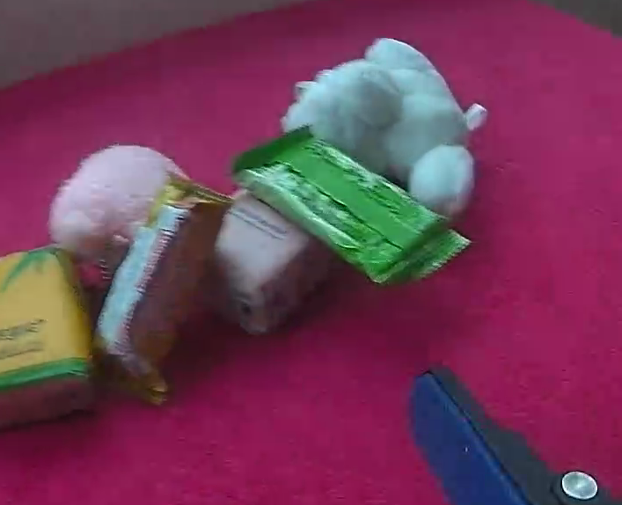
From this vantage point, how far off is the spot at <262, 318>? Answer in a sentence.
I'd say 8.2 inches.

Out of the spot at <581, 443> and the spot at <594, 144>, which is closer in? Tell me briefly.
the spot at <581, 443>

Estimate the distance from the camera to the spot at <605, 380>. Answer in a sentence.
The spot at <605, 380> sits about 7.2 inches away.

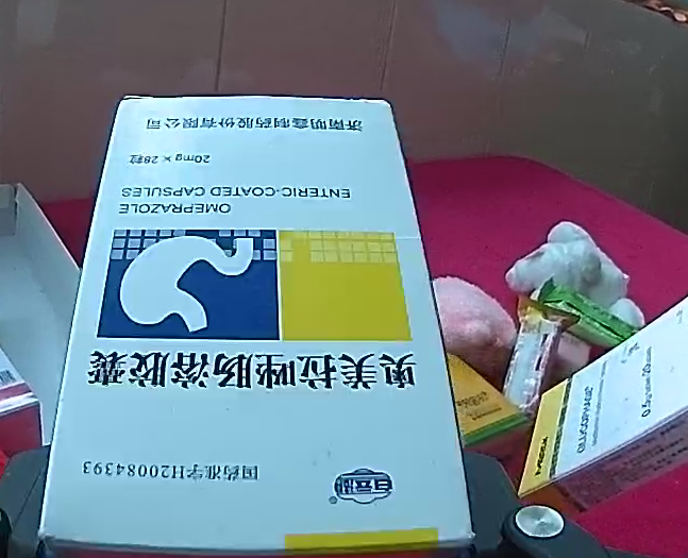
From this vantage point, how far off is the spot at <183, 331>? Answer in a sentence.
I'd say 3.2 inches.

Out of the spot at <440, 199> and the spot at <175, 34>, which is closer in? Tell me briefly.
the spot at <175, 34>

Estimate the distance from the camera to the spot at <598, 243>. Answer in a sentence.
The spot at <598, 243> sits about 25.2 inches away.

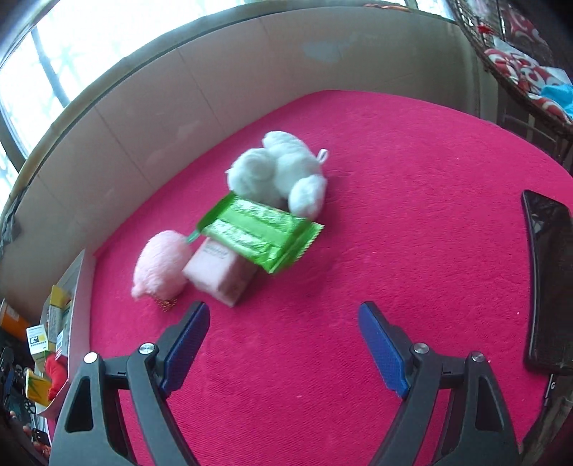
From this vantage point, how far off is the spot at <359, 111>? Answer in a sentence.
I'd say 11.9 inches.

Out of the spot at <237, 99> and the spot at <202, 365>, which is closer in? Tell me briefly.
the spot at <202, 365>

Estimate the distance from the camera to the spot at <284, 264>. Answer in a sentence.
The spot at <284, 264> sits about 5.4 inches away.

